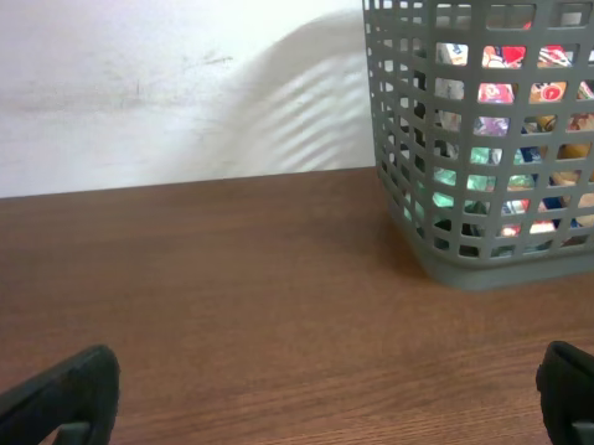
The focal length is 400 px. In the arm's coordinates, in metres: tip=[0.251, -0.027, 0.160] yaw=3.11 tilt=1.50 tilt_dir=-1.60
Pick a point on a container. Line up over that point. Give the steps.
Container: at (541, 254)
Where the gripper would land: below the image
Offset right in the image: about 0.179 m
Offset up in the image: about 0.238 m
Image right, in the arm's axes = (cos(yaw), sin(yaw)) = (cos(3.11), sin(3.11)) = (-1.000, 0.032)
Image up, in the arm's axes = (-sin(yaw), cos(yaw)) = (-0.032, -1.000)
Move = offset right * image right + offset up * image up = 0.179 * (-1.000, 0.032) + 0.238 * (-0.032, -1.000) = (-0.187, -0.232) m
Target = tip + move = (0.251, -0.027) + (-0.187, -0.232) = (0.064, -0.259) m
Distance to move = sqrt((-0.187)^2 + (-0.232)^2) = 0.298 m
Lined up before moving (within 0.02 m)? 0.298 >= 0.02, so no
